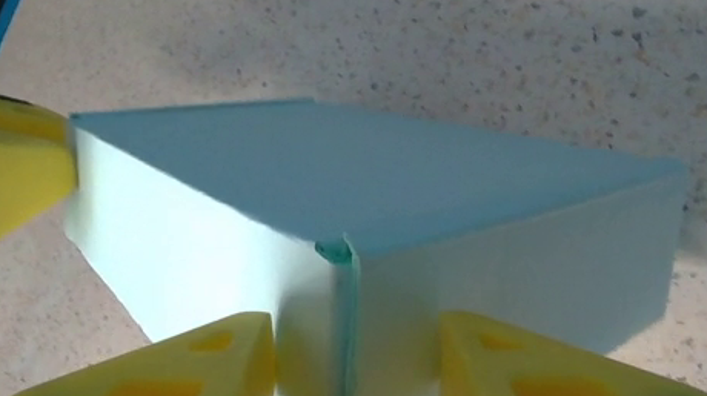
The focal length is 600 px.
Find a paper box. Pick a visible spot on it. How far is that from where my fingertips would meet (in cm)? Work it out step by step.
Where the fingertips would meet: at (350, 341), depth ~ 9.3 cm
Paper box: at (355, 223), depth ~ 9.8 cm
Forward = object depth - fingertip depth = 9.8 - 9.3 = 0.5 cm
Right of the fingertips ~ 0.1 cm
Down from the fingertips ~ -1.8 cm
Distance = sqrt(forward**2 + right**2 + down**2) = sqrt(0.5**2 + 0.1**2 + (-1.8)**2) = 1.9 cm
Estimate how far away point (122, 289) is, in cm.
15.5
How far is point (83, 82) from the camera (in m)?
0.462
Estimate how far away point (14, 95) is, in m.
0.547
